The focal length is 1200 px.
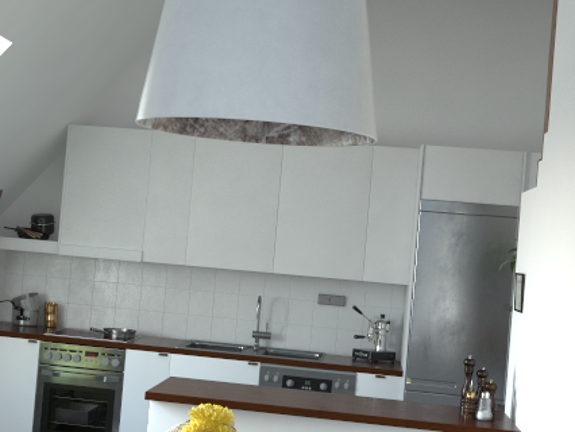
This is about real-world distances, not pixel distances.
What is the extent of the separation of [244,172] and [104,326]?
1.58 meters

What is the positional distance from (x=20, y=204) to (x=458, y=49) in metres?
3.33

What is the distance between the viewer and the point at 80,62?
7.36m

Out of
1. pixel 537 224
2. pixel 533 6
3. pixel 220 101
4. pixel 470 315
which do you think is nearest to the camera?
pixel 220 101

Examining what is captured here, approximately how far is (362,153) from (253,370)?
162 centimetres

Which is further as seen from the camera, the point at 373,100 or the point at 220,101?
the point at 373,100

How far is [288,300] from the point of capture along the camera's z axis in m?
8.53

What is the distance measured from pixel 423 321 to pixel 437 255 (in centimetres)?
43

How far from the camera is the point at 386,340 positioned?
8475 millimetres

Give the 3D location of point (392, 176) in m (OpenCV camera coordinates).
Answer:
(0.69, -0.26, 8.05)

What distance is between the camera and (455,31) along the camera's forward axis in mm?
8513

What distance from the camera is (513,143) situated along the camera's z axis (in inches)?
333

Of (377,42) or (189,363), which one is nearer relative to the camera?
(189,363)

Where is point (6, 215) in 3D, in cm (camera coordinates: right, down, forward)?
(-207, 0, 869)

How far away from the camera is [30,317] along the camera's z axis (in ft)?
27.7

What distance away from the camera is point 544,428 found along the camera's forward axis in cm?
473

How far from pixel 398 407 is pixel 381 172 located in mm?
2541

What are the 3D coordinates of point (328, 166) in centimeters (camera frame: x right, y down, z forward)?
(27, -33, 807)

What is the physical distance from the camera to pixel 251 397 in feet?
18.5

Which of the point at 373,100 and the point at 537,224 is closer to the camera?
the point at 373,100

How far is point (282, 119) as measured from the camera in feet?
10.3

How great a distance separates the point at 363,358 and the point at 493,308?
101cm

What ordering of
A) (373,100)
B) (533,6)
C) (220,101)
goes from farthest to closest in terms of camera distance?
(533,6), (373,100), (220,101)
